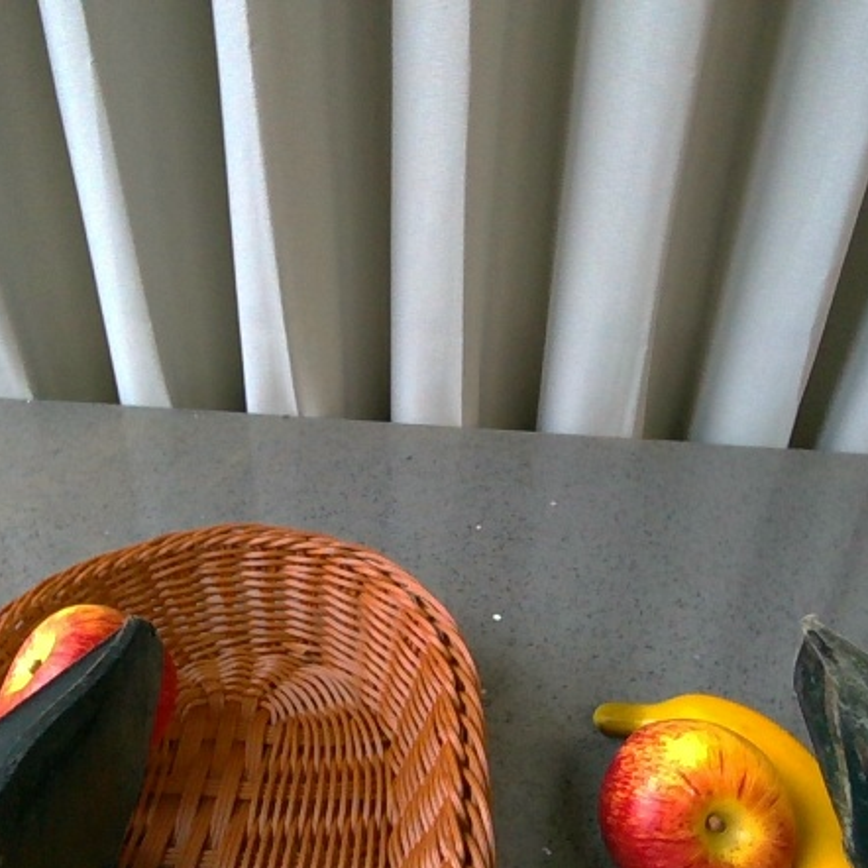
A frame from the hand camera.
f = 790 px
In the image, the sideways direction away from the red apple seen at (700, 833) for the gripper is left.
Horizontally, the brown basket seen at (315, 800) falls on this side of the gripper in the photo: left
